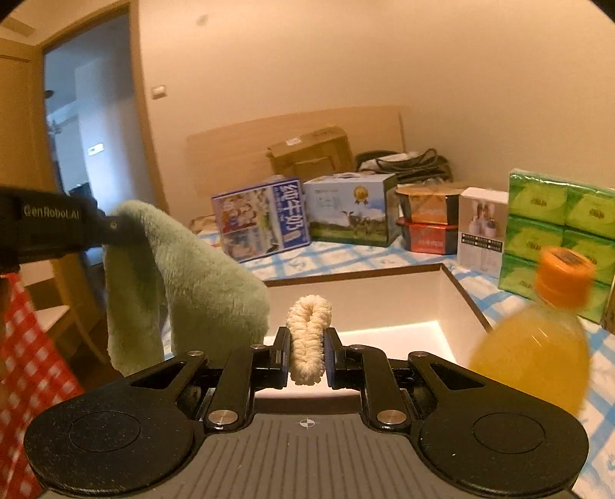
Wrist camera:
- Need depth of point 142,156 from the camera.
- 225.3 cm
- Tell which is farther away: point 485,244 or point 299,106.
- point 299,106
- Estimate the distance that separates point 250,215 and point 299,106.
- 104.0 cm
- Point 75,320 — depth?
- 101.0 cm
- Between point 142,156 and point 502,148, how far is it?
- 278.3 cm
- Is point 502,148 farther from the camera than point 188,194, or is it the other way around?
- point 188,194
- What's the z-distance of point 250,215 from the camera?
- 85.7 cm
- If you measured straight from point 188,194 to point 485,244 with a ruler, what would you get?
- 153.9 cm
